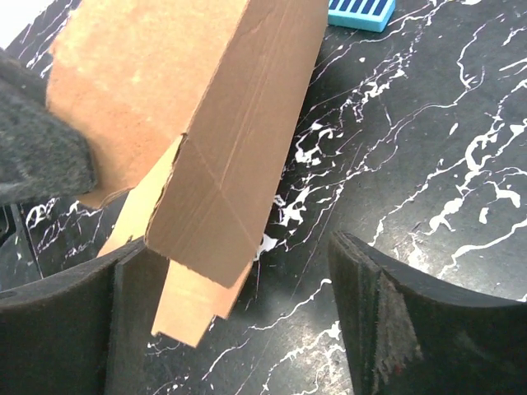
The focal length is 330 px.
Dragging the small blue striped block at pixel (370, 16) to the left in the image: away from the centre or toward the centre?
Toward the centre
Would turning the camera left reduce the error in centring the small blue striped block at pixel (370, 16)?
No
